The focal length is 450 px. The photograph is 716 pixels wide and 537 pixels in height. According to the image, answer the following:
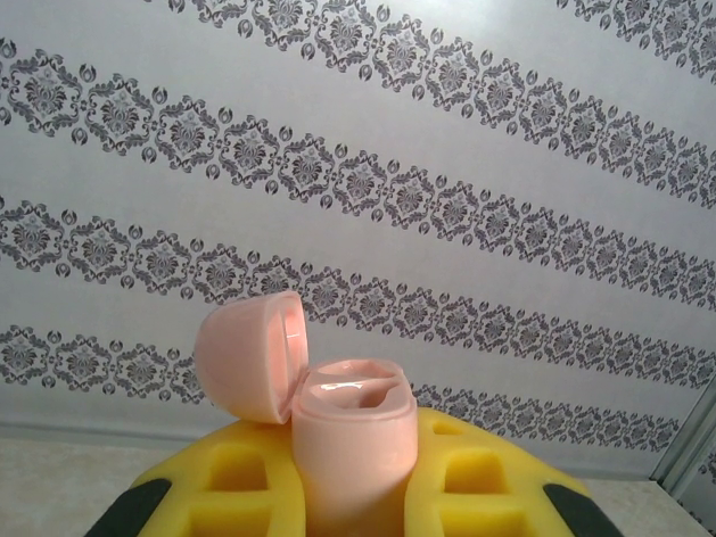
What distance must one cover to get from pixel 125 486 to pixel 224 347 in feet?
1.545

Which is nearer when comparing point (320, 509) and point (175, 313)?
point (320, 509)

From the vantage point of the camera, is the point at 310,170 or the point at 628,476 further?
the point at 628,476

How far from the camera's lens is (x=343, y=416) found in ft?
0.210

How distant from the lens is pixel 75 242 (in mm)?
435

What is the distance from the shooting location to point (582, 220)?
57.1 centimetres

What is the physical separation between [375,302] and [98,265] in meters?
0.302

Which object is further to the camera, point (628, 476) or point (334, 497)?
point (628, 476)

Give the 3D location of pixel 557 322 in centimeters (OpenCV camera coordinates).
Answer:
(27.7, 7.5, 62.2)

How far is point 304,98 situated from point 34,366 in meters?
0.400

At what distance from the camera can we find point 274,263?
49.3 cm

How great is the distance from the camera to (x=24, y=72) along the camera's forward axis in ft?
1.238

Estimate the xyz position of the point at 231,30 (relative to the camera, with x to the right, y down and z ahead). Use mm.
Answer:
(-115, -218, 405)

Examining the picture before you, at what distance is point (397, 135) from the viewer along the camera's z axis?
0.477 meters

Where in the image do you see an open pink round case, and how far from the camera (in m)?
(343, 431), 0.063 m

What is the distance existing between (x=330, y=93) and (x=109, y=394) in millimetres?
409

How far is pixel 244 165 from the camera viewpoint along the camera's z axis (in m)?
0.449

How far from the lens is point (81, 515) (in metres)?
0.397
